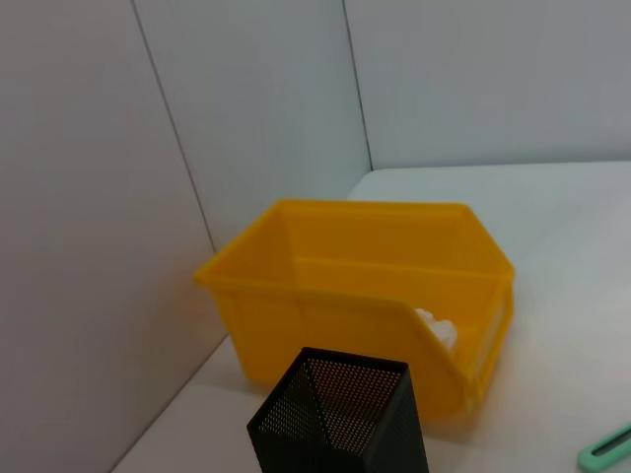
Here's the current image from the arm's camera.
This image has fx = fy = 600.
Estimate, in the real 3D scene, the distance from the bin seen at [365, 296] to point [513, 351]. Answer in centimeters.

16.9 cm

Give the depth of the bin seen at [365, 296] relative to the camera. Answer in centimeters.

39.9 cm

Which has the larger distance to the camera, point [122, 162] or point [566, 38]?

Point [566, 38]

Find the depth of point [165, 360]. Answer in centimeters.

52.4 cm

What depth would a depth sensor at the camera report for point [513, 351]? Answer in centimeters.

49.4 cm

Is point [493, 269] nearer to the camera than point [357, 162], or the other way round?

Point [493, 269]

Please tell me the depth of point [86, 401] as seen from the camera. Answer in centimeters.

45.0 cm

